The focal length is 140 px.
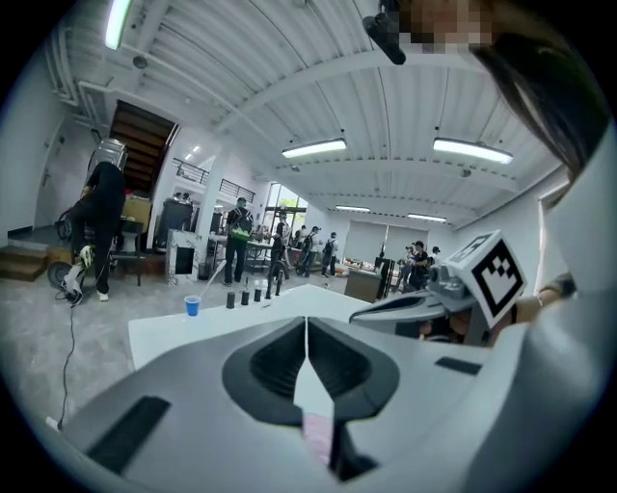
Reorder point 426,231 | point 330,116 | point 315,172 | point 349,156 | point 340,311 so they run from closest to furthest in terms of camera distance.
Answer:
1. point 340,311
2. point 330,116
3. point 349,156
4. point 315,172
5. point 426,231

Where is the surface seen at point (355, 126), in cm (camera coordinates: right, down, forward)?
(72.0, -174.5, 171.9)

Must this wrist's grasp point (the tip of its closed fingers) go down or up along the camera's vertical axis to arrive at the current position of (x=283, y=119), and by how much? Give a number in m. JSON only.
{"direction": "up", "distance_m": 2.011}

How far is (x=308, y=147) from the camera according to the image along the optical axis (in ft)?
6.691

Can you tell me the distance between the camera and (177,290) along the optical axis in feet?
5.129

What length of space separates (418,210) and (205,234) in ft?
17.944

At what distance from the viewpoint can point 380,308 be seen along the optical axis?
16.4 cm

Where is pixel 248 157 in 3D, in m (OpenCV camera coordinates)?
(-1.273, -1.925, 2.771)

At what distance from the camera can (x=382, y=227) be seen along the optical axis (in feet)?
14.017

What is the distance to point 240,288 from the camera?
230.2cm

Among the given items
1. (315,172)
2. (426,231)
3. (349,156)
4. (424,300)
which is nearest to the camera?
(424,300)

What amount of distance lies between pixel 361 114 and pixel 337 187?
8.219 feet

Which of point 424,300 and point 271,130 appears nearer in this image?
point 424,300

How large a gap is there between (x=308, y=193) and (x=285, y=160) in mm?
1535

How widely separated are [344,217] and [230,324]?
15.044 feet

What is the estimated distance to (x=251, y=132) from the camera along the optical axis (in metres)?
2.194

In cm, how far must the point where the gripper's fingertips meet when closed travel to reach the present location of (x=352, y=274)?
203.6

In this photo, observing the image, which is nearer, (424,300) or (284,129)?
(424,300)

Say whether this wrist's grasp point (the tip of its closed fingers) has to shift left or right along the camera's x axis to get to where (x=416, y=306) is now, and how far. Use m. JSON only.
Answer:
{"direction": "right", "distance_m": 0.112}

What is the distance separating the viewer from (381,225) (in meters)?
4.285

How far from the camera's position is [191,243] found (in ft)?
6.048

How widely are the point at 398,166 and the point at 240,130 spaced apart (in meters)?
2.964

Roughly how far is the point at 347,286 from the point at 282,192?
403.9cm

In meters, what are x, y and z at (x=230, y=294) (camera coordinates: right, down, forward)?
(-0.396, 0.261, 0.690)

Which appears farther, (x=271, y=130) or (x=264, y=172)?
(x=264, y=172)

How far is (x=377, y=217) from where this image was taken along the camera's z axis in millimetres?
4332

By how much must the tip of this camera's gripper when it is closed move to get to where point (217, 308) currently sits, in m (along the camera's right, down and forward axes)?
(-0.469, 0.279, 0.538)
